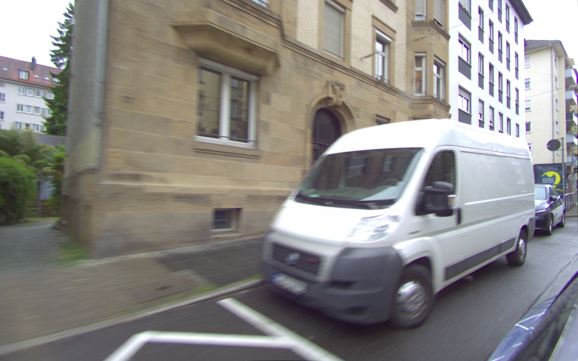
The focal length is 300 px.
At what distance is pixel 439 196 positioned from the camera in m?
3.19

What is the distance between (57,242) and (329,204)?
8686 mm

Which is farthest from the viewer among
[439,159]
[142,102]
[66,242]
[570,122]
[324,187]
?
[570,122]

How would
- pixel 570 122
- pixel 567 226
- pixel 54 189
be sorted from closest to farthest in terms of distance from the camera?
pixel 567 226 → pixel 54 189 → pixel 570 122

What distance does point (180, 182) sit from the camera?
21.0 feet

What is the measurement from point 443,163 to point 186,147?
4.98 meters

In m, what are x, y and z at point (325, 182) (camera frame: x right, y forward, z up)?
(0.67, 4.95, -0.08)

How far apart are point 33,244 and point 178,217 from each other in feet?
18.4

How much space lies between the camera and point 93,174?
603cm

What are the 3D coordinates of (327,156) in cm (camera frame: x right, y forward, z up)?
(68, 482, 31)

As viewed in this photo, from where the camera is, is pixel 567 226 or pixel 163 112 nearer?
pixel 163 112

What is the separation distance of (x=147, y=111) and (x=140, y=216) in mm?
2018

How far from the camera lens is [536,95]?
38.0 m

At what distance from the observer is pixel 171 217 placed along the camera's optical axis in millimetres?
6217

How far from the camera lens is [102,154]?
5.79 m

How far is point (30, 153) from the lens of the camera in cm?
2716

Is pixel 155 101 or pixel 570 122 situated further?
pixel 570 122

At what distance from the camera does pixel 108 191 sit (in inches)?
217

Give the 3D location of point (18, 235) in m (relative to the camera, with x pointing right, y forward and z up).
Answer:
(-10.08, 11.30, -2.13)

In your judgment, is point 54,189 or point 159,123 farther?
point 54,189

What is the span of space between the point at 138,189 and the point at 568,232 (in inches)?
493

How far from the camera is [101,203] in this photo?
5.41 meters

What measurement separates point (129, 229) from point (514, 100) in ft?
93.6
